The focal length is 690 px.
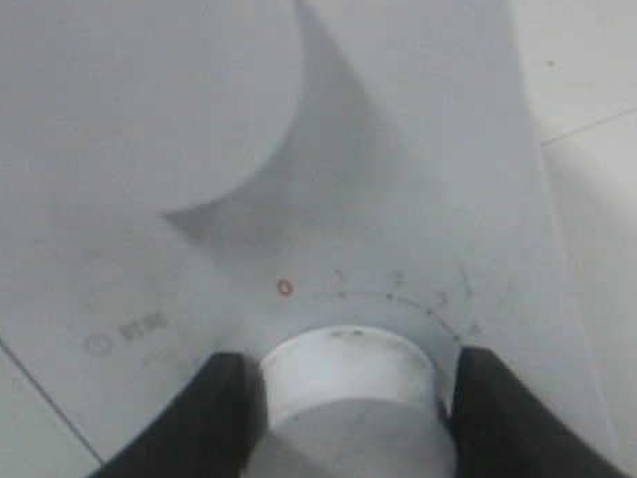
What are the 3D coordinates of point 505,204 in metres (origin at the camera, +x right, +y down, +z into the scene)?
(0.031, -0.006, 0.112)

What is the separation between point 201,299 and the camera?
0.378 feet

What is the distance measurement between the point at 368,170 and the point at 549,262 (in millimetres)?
38

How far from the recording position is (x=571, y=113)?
426 mm

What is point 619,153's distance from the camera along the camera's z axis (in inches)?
14.59

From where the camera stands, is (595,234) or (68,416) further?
(595,234)

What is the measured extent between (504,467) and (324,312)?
0.04m

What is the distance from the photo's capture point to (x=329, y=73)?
3.87 inches

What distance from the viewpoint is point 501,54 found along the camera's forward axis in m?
0.10

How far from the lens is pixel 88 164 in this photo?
8.8cm

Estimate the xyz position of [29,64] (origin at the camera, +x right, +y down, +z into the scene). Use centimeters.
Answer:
(-3.4, -2.1, 8.2)

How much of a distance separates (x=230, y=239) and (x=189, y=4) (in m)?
0.04

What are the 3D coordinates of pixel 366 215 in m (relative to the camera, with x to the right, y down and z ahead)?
(0.008, -0.004, 0.110)

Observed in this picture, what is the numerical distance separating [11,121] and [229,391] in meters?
0.05

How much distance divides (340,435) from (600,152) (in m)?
0.32

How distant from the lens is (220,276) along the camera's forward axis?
11.3 cm

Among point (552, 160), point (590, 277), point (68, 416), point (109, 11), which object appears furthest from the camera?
point (552, 160)

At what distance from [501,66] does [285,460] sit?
0.07 metres

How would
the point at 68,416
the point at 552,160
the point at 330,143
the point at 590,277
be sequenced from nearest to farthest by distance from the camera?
1. the point at 330,143
2. the point at 68,416
3. the point at 590,277
4. the point at 552,160

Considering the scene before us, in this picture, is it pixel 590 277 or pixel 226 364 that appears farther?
pixel 590 277

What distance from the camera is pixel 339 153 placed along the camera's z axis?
0.342ft

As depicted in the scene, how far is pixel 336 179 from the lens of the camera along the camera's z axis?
0.11 m

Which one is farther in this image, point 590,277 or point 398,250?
point 590,277
